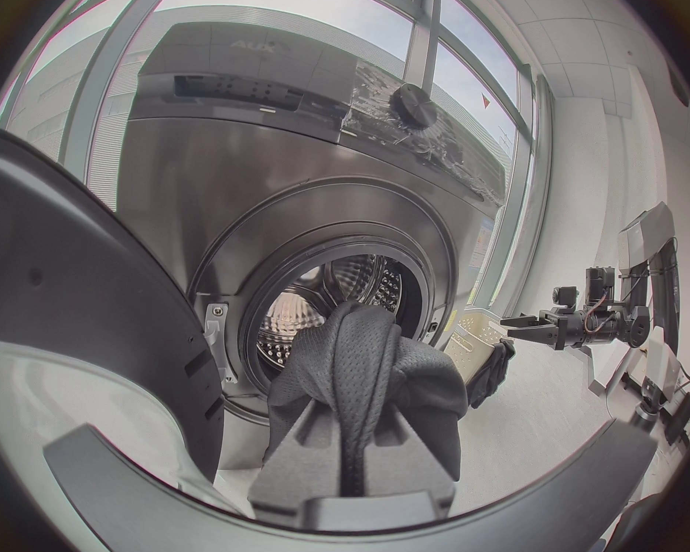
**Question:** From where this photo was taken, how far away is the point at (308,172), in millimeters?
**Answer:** Roughly 171 mm from the viewpoint.

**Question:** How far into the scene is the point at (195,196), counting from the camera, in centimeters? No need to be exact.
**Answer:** The point at (195,196) sits about 14 cm away.

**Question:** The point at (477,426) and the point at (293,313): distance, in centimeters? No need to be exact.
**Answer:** ~87 cm

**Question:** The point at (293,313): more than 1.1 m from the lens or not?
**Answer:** no

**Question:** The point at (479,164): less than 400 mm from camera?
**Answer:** yes

